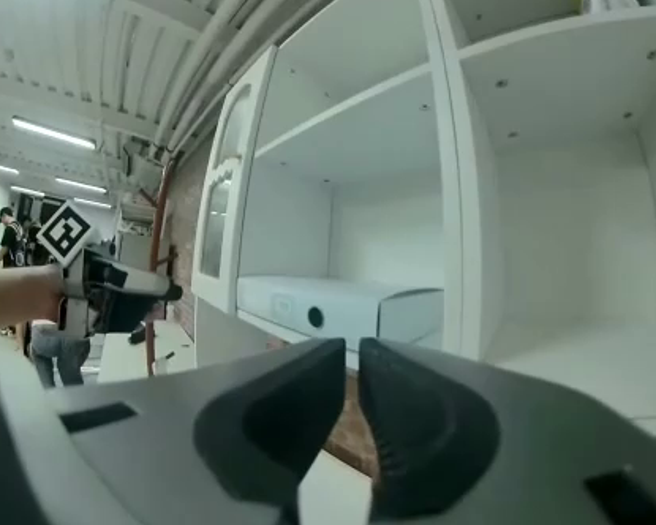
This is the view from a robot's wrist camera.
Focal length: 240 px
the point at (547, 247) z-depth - 0.288 m.
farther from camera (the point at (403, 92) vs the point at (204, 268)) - The point at (204, 268).
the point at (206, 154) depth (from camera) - 1.910 m.
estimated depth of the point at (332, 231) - 0.616 m.
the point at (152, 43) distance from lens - 1.200 m.
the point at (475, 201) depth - 0.168 m.
